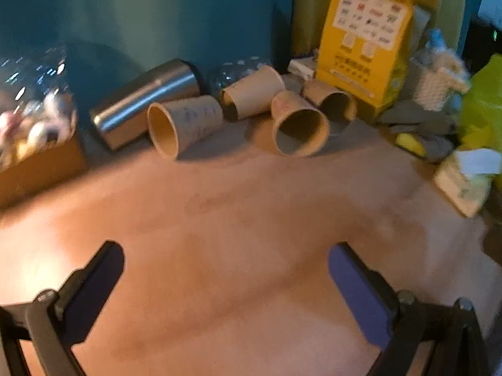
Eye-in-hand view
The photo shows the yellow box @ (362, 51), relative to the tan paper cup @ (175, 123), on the right.
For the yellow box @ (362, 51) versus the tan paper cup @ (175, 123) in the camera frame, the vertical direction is up.
